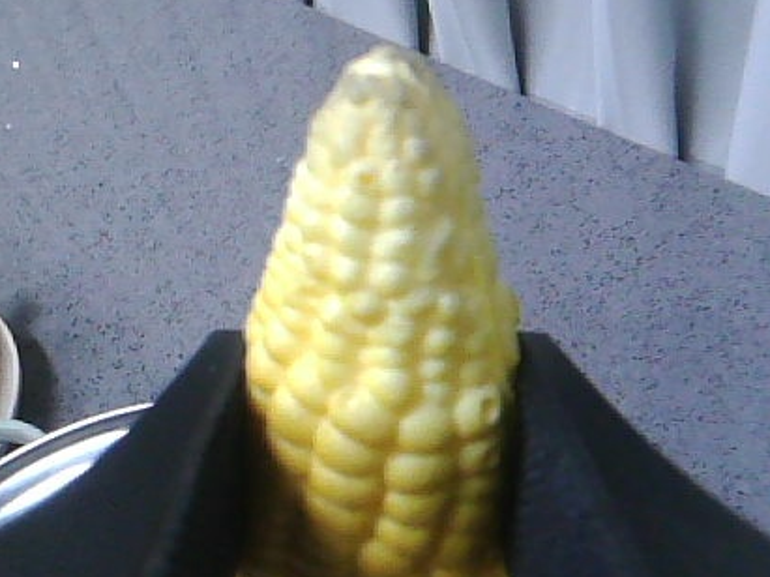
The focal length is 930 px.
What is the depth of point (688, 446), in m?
0.427
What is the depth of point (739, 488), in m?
0.409
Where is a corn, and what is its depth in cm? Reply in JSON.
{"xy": [381, 325], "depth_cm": 10.0}
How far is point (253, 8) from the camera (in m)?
0.768
